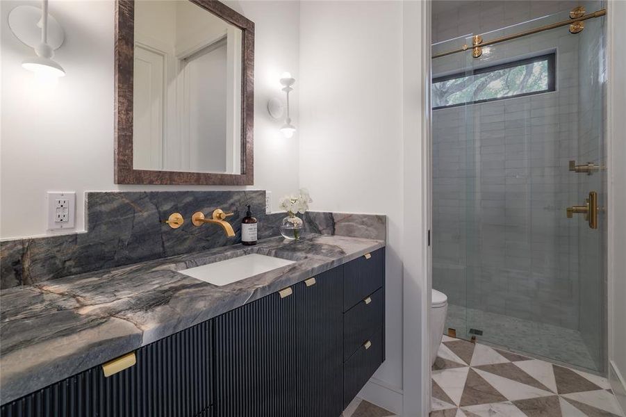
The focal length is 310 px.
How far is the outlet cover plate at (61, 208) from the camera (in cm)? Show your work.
Opposite edges: (61, 191), (61, 229)
Real size ≈ 12.0 cm
Apparent size = 229 − 191 = 38 px
Distance = focal length × real size ÷ apparent size = 310 × 12.0 ÷ 38 = 97.9 cm
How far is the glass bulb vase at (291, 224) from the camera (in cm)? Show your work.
Opposite edges: (291, 212), (291, 240)
Real size ≈ 14.9 cm
Apparent size = 240 − 212 = 28 px
Distance = focal length × real size ÷ apparent size = 310 × 14.9 ÷ 28 = 165.0 cm
